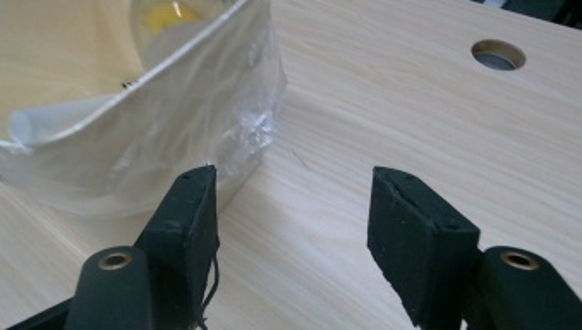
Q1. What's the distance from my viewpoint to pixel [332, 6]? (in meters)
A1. 0.435 meters

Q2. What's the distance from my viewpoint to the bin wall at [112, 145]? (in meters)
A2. 0.138 meters

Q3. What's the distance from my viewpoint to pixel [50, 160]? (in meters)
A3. 0.124 meters

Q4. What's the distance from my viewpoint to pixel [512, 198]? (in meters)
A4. 0.283 meters

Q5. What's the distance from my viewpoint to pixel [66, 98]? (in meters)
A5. 0.273 meters

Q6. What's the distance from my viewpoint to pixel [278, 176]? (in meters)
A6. 0.290 meters

